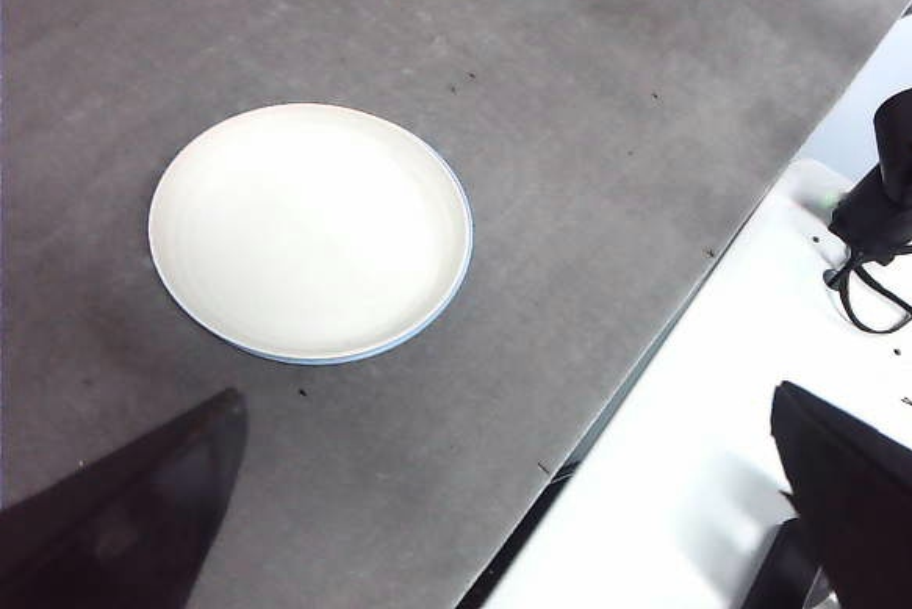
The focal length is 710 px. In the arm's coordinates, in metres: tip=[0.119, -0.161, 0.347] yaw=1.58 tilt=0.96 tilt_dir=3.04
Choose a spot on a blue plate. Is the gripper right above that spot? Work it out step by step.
Blue plate: pixel (443, 298)
Spot straight below the gripper: below the picture
Gap right in the picture ≈ -0.002 m
Gap up in the picture ≈ 0.190 m
Picture right, in the arm's axes = (cos(yaw), sin(yaw)) = (cos(1.58), sin(1.58)) = (-0.009, 1.000)
Picture up, in the arm's axes = (-sin(yaw), cos(yaw)) = (-1.000, -0.009)
Move = gap right × picture right + gap up × picture up = -0.002 × (-0.009, 1.000) + 0.190 × (-1.000, -0.009) = (-0.190, -0.004) m
Goal = tip + move = (0.119, -0.161) + (-0.190, -0.004) = (-0.071, -0.165) m
Distance to move = √((-0.190)² + (-0.004)²) = 0.190 m
Lined up (within 0.02 m)? 0.190 ≥ 0.02, so no
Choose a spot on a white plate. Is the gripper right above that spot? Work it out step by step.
White plate: pixel (312, 229)
Spot straight below the gripper: below the picture
Gap right in the picture ≈ -0.097 m
Gap up in the picture ≈ 0.241 m
Picture right, in the arm's axes = (cos(yaw), sin(yaw)) = (cos(1.58), sin(1.58)) = (-0.009, 1.000)
Picture up, in the arm's axes = (-sin(yaw), cos(yaw)) = (-1.000, -0.009)
Move = gap right × picture right + gap up × picture up = -0.097 × (-0.009, 1.000) + 0.241 × (-1.000, -0.009) = (-0.240, -0.099) m
Goal = tip + move = (0.119, -0.161) + (-0.240, -0.099) = (-0.121, -0.260) m
Distance to move = √((-0.240)² + (-0.099)²) = 0.260 m
Lined up (within 0.02 m)? 0.260 ≥ 0.02, so no
